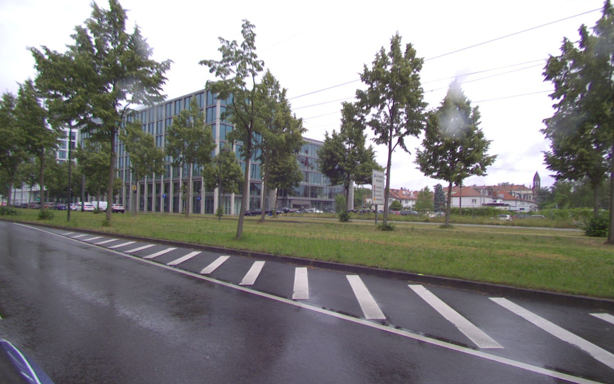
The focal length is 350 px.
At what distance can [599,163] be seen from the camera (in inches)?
891

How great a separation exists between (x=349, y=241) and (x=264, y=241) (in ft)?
9.81

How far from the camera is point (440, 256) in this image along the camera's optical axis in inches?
327

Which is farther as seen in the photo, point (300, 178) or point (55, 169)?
point (55, 169)

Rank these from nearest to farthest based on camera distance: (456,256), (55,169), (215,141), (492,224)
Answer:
1. (456,256)
2. (215,141)
3. (492,224)
4. (55,169)

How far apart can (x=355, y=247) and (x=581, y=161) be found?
21177mm

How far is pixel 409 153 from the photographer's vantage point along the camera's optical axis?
19694 millimetres

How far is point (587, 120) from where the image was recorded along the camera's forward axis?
13.9m

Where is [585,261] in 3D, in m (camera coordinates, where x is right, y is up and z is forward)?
(6.94, -1.68, 8.66)

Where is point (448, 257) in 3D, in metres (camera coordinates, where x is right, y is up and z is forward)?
(3.50, -1.57, 8.57)

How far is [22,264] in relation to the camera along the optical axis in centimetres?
785

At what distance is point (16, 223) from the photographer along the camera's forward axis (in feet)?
69.8

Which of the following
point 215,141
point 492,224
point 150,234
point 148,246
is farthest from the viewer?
point 492,224

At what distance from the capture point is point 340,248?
29.2 ft

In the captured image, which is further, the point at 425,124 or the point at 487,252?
the point at 425,124

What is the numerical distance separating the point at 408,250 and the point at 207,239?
21.0 feet

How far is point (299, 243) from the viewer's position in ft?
33.6

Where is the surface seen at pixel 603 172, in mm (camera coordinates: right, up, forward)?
(20911, 1340, 24657)

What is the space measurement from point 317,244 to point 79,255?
21.2ft

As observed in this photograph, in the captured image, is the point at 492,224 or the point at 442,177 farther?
the point at 492,224

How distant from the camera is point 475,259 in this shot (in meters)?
8.49

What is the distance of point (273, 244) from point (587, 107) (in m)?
14.8

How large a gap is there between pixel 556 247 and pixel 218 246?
1098 cm
